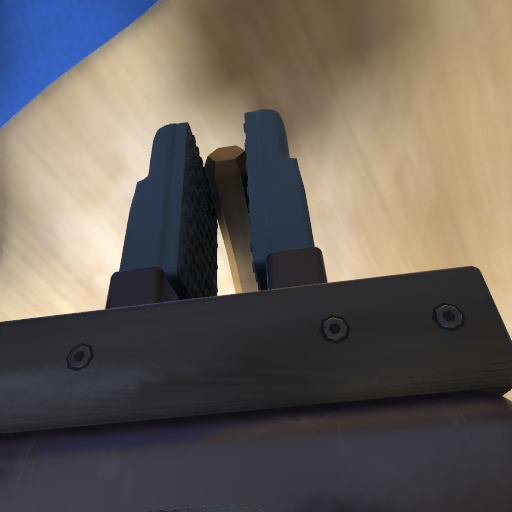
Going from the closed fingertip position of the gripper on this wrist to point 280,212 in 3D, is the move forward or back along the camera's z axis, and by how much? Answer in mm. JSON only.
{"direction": "back", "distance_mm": 41}

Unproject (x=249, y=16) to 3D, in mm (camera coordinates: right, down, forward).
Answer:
(-3, -96, 159)

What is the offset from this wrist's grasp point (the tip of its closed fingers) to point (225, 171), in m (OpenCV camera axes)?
(-0.001, 0.003, -0.007)

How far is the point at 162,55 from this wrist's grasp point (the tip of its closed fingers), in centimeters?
7.1

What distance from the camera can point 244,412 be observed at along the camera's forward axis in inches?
2.40

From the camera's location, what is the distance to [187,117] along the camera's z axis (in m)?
0.18

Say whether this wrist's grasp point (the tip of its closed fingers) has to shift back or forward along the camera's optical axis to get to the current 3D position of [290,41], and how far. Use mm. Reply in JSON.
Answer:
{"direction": "forward", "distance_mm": 36}

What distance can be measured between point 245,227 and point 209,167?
0.91 inches

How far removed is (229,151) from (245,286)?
0.05m

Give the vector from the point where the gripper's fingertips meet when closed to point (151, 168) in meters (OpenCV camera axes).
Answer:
(-0.019, 0.006, -0.024)

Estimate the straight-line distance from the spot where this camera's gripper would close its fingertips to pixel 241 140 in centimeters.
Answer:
6.1

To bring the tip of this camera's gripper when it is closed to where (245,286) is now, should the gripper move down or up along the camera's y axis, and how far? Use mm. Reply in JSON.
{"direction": "down", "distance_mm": 41}

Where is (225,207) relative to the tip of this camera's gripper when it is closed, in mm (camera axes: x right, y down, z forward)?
(-1, 14, 0)

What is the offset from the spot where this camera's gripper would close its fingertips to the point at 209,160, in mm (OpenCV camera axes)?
(-6, -1, -4)

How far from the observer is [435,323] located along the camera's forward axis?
0.202 feet

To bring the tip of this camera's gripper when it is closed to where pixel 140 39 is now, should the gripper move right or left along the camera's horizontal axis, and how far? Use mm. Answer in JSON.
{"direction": "left", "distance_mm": 38}

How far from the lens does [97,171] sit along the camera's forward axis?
0.19 metres

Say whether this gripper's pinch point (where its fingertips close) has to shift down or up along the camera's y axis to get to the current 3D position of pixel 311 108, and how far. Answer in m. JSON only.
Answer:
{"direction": "up", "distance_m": 0.037}

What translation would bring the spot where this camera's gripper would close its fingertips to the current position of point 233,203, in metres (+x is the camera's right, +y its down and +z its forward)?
(0.001, 0.012, -0.001)
